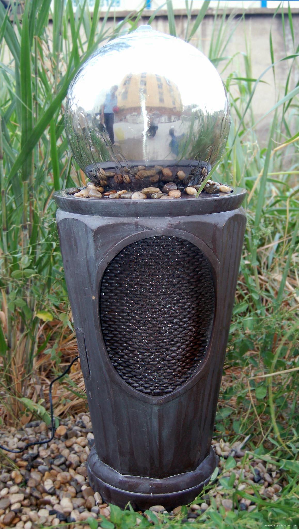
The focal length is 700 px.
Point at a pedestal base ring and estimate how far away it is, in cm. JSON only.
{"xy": [148, 485], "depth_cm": 132.0}
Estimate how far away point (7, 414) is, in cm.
158.0
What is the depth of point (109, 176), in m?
1.258
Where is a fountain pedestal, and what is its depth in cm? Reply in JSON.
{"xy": [152, 335], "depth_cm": 124.2}
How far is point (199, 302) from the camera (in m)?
1.252
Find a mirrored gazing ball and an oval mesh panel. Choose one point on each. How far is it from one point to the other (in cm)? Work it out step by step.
Mirrored gazing ball: pixel (146, 103), depth: about 116.3 cm
Oval mesh panel: pixel (157, 312), depth: about 123.0 cm
Difference in the image plane: about 35.5 cm
Depth difference = 123.0 - 116.3 = 6.7 cm
Straight-line distance = sqrt(difference in the image plane^2 + depth difference^2) = sqrt(35.5^2 + 6.7^2) = 36.1 cm
